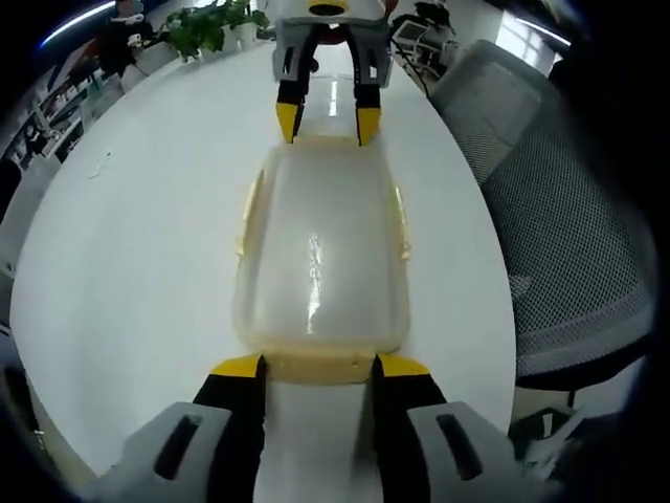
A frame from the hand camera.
please estimate depth for the point at (227,243)
Use a full sentence.
By my estimate, the point at (227,243) is 151 millimetres from the camera.
please estimate depth for the point at (348,381)
Use a full sentence.
By my estimate, the point at (348,381) is 109 millimetres from the camera.
please estimate depth for the point at (364,391)
Use a full sentence.
By my estimate, the point at (364,391) is 109 millimetres from the camera.
please estimate depth for the point at (229,340)
Use a full sentence.
By my estimate, the point at (229,340) is 123 millimetres from the camera.
please estimate depth for the point at (242,296)
Use a full sentence.
By my estimate, the point at (242,296) is 134 millimetres from the camera.
please estimate depth for the point at (267,166)
Use a full sentence.
By my estimate, the point at (267,166) is 180 millimetres from the camera.
